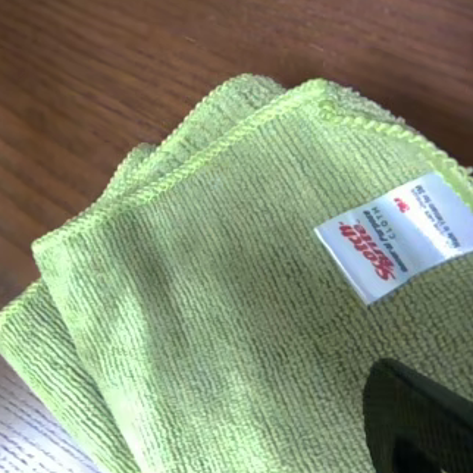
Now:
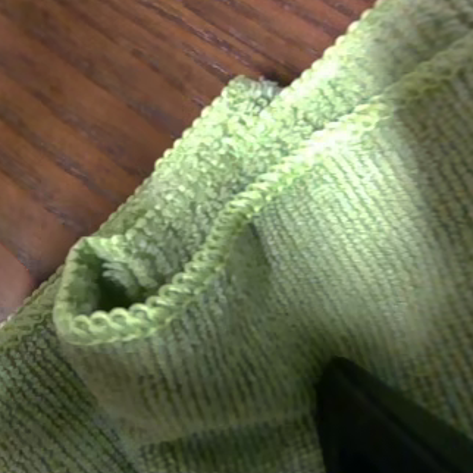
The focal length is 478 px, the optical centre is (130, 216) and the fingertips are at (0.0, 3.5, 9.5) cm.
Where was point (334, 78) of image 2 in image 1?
[188, 135]
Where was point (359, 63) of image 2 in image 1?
[201, 126]
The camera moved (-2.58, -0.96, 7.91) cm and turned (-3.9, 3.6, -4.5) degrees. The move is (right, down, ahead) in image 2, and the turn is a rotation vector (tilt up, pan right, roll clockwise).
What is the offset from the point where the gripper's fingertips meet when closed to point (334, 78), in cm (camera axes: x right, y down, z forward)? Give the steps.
Match in image 1: (188, 135)
Lens distortion: small
With the camera's turn undone = (188, 135) rotated by (3.9, -3.6, 4.5) degrees = (166, 105)
Shift in x = 166 - 334 = -168 px
Pixels from centre = 166 - 130 = 36 px
Depth = (focal length * move right - pixels from centre * move ahead) / shift = (478 * (-2.58) - 36 * 7.91) / (-168) = (-1233.24 - 284.76) / (-168) = -1518 / (-168) = 9.0 cm
Right of the camera = (x - centre x) * depth / focal length = (334 - 130) * 9.0 / 478 = 3.8 cm
Down from the camera = (y - centre y) * depth / focal length = (78 - 216) * 9.0 / 478 = -2.6 cm
Offset = (right, down, depth) - fingertips = (3.8, -2.6, 9.0) - (0.0, 3.5, 9.5) = (3.8, -6.1, -0.5) cm
Between the fingers? no
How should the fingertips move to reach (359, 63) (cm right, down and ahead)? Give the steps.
Match in image 1: (201, 126)
Lens distortion: small
With the camera's turn undone = (201, 126) rotated by (3.9, -3.6, 4.5) degrees = (180, 97)
Shift in x = 180 - 359 = -179 px
Pixels from centre = 180 - 130 = 50 px
Depth = (focal length * move right - pixels from centre * move ahead) / shift = (478 * (-2.58) - 50 * 7.91) / (-179) = (-1233.24 - 395.5) / (-179) = -1628.74 / (-179) = 9.1 cm
Right of the camera = (x - centre x) * depth / focal length = (359 - 130) * 9.1 / 478 = 4.4 cm
Down from the camera = (y - centre y) * depth / focal length = (63 - 216) * 9.1 / 478 = -2.9 cm
Offset = (right, down, depth) - fingertips = (4.4, -2.9, 9.1) - (0.0, 3.5, 9.5) = (4.4, -6.4, -0.4) cm
Between the fingers? no
